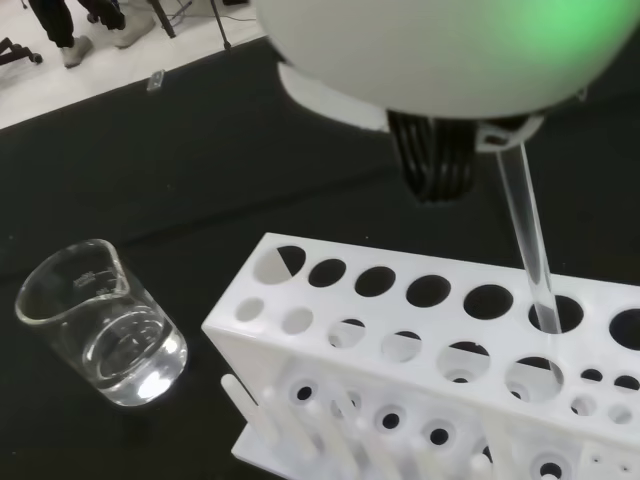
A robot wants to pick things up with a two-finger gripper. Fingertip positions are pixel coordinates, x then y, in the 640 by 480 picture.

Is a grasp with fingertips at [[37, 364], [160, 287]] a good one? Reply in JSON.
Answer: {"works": true}

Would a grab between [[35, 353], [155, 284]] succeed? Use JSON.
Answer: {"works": true}

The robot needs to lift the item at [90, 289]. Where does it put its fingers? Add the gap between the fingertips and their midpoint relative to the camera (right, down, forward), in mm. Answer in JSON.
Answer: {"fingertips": [[32, 358], [149, 263]], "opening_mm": 90, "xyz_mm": [-148, 44, 395]}

